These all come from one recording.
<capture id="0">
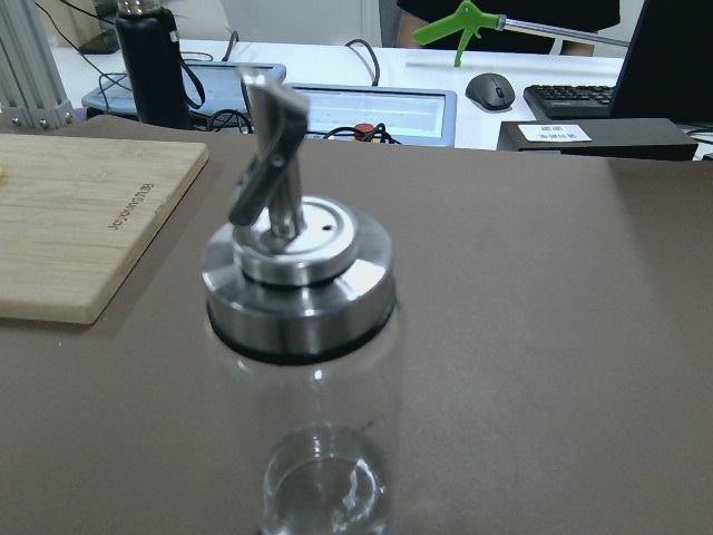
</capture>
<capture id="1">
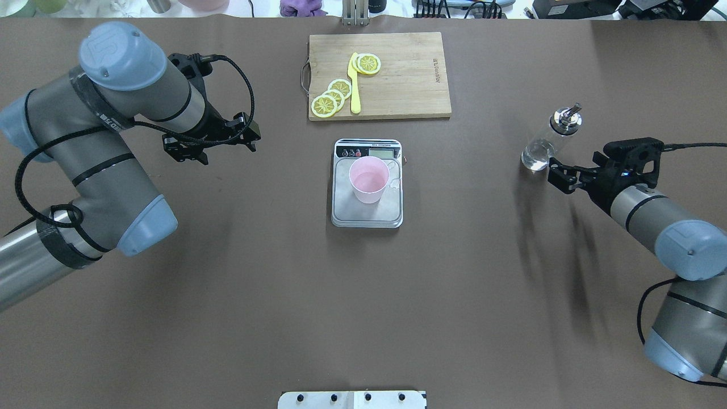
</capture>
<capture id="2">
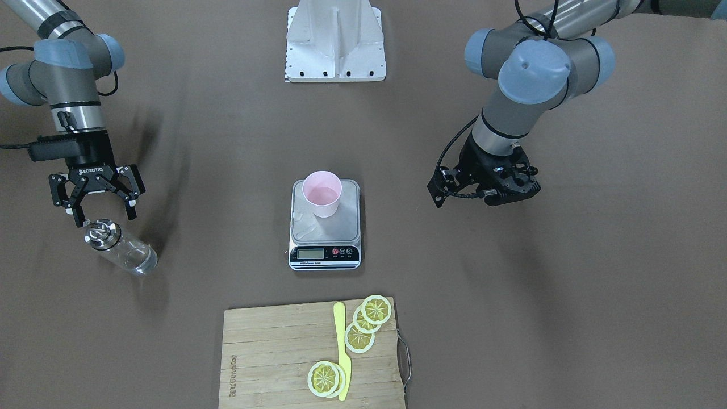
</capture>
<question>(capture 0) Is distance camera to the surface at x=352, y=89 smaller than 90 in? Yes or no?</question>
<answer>Yes</answer>
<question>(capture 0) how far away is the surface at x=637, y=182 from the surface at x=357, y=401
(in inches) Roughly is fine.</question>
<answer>14 in</answer>
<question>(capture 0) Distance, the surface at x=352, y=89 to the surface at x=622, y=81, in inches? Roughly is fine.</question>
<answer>18 in</answer>
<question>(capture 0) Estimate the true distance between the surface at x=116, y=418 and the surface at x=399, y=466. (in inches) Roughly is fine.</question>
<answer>6 in</answer>
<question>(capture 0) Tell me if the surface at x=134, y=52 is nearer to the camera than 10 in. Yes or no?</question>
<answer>No</answer>
